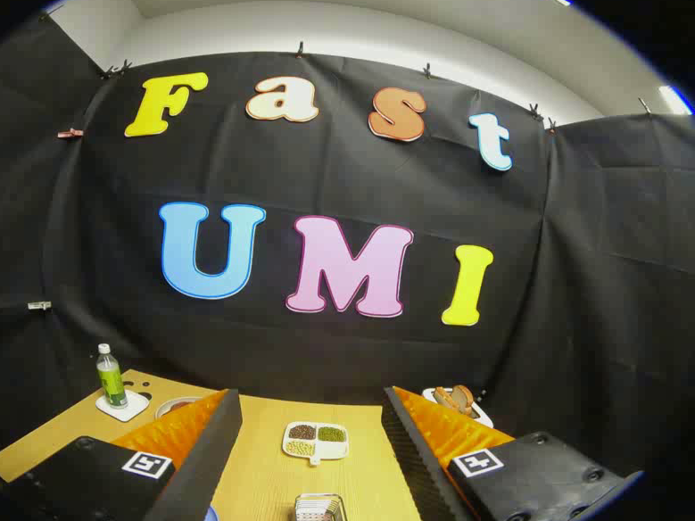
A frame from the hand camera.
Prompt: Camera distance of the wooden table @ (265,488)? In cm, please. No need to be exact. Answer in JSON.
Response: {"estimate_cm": 38}

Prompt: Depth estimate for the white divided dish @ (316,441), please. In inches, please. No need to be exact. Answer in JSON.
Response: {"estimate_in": 22}

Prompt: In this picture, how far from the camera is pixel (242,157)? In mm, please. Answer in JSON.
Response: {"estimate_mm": 802}

